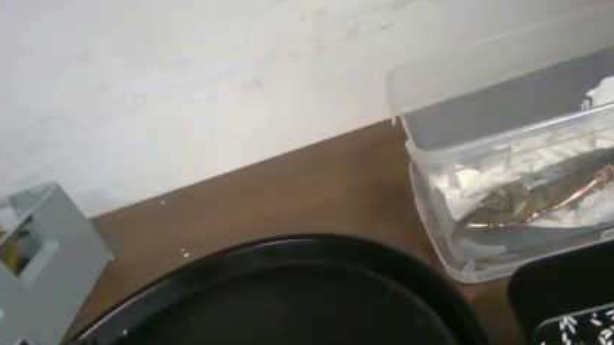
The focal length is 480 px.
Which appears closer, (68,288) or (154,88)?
(68,288)

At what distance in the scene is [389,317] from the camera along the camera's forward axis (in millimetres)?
318

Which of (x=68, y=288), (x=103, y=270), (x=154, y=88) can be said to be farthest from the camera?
(x=154, y=88)

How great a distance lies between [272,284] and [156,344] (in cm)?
10.4

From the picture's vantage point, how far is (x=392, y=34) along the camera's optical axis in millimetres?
573

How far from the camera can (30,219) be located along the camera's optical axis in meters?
0.468

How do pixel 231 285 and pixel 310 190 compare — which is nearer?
pixel 231 285

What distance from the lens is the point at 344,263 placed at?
0.384 m

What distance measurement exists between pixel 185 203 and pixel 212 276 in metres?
0.199

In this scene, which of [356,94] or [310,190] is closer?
[310,190]

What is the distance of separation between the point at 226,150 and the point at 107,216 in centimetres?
19.2

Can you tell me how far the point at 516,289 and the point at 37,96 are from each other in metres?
0.581

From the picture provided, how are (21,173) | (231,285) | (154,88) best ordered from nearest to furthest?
1. (231,285)
2. (154,88)
3. (21,173)

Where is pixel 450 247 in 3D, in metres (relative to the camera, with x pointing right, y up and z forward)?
(0.102, -0.053, 0.333)

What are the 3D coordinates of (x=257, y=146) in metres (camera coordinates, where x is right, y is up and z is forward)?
(-0.064, 0.034, 0.636)

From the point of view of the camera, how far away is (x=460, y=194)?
30.1 cm

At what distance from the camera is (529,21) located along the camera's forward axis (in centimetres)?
56.6

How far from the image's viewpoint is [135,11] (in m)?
0.558

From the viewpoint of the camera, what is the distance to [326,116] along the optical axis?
0.620 m

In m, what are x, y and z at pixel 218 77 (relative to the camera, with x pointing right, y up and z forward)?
(-0.108, 0.116, 0.593)

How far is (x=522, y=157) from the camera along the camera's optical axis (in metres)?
0.281

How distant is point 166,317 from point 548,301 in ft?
0.989

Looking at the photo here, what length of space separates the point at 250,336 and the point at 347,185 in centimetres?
20.9
